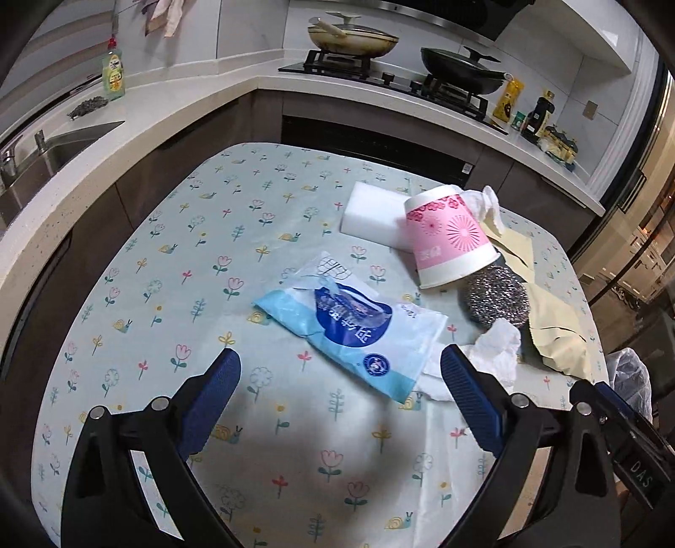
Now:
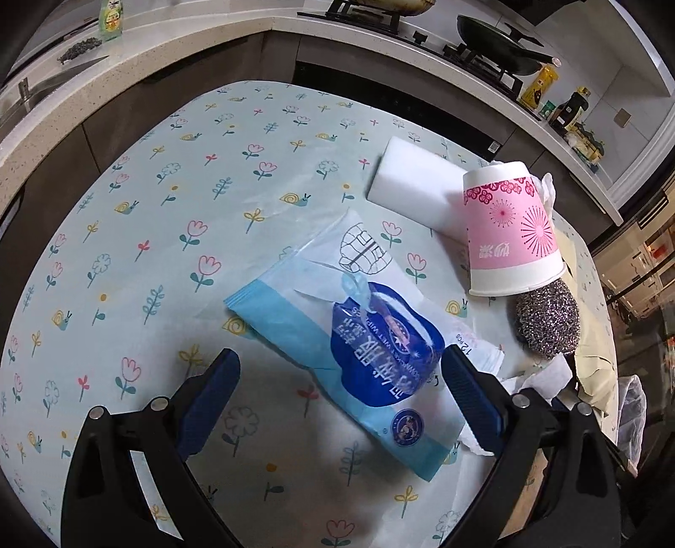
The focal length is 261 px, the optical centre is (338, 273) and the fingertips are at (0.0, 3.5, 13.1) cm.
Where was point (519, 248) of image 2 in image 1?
[447, 247]
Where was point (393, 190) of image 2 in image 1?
[356, 223]
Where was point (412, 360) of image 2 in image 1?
[368, 317]
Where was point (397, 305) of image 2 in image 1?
[358, 296]
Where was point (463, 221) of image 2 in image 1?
[408, 237]
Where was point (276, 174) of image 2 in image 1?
[275, 221]
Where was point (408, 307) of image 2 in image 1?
[365, 298]
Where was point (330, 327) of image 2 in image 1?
[314, 305]
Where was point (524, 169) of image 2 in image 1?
[453, 188]
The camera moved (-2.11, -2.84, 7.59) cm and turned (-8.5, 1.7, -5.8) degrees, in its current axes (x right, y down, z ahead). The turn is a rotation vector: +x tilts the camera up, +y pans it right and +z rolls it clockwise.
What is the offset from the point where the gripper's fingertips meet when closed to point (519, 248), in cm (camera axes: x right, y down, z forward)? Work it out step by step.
In image 1: (447, 247)
Lens distortion: too large to triangulate
Estimated depth ≈ 13.5 cm
Right of the camera ≈ 11.4 cm
Down from the camera ≈ -1.6 cm
Offset = (right, down, depth) - fingertips = (11.4, -1.6, 13.5) - (0.0, 3.5, 13.1) = (11.4, -5.1, 0.4) cm
Between the fingers? no
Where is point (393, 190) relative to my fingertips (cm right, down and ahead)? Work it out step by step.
In image 1: (356, 223)
Lens distortion: small
Without the rotation = (356, 223) rotated by (8.5, -1.7, 5.8) degrees = (356, 183)
Disparity in x = 356 - 393 = -37 px
Pixels from centre = 356 - 338 = 18 px
Depth = (focal length × move right - pixels from centre × move ahead) / disparity = (261 × (-2.11) - 18 × 7.59) / (-37) = (-550.71 - 136.62) / (-37) = -687.33 / (-37) = 18.6 cm
Right of the camera ≈ 4.1 cm
Down from the camera ≈ -6.3 cm
Offset = (right, down, depth) - fingertips = (4.1, -6.3, 18.6) - (0.0, 3.5, 13.1) = (4.1, -9.8, 5.5) cm
Between the fingers? no
